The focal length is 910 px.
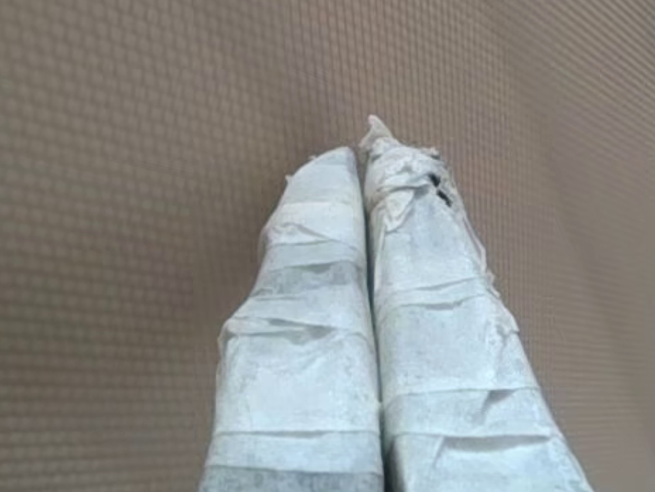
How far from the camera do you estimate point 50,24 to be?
120 millimetres

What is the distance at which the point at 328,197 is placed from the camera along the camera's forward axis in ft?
0.42

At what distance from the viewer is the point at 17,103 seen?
0.391 feet

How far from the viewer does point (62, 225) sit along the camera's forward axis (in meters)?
0.13

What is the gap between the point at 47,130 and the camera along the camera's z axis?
123 millimetres
